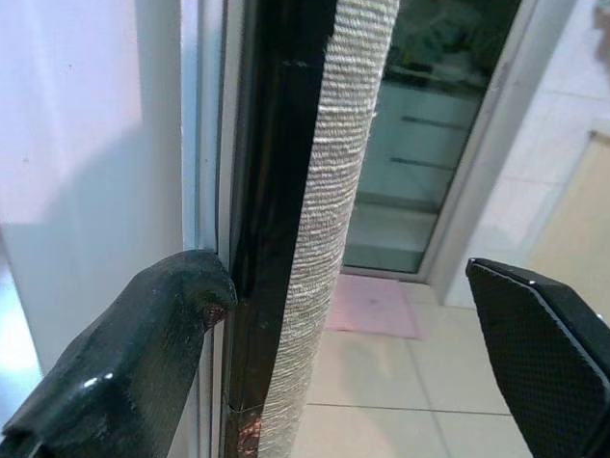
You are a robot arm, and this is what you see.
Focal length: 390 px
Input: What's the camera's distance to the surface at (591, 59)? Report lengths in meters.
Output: 0.998 m
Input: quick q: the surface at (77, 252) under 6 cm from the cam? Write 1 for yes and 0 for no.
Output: 0
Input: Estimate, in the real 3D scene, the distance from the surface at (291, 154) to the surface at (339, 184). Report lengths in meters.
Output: 0.014 m
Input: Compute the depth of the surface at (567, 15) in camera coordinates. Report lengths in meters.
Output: 0.962 m
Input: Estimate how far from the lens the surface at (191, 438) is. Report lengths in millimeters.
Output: 122 mm
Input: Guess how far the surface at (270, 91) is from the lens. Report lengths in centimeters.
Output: 7.0 cm
